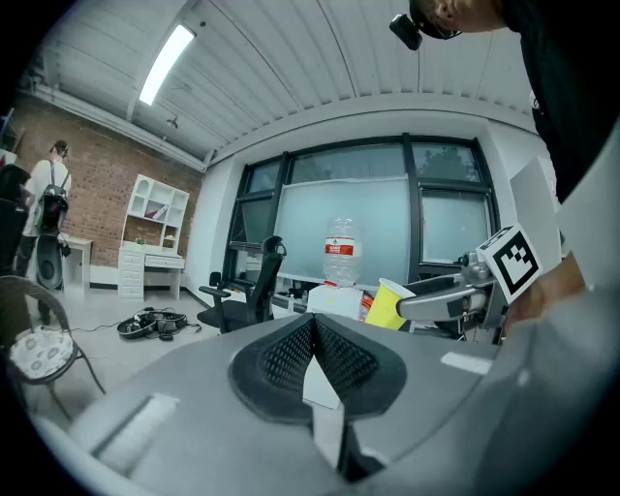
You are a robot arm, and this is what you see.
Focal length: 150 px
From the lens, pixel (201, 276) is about 79in away.
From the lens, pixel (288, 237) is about 72in away.
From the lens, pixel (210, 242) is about 79in away.
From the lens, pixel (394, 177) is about 54in away.
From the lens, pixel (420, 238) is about 45in away.
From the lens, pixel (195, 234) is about 89in away.
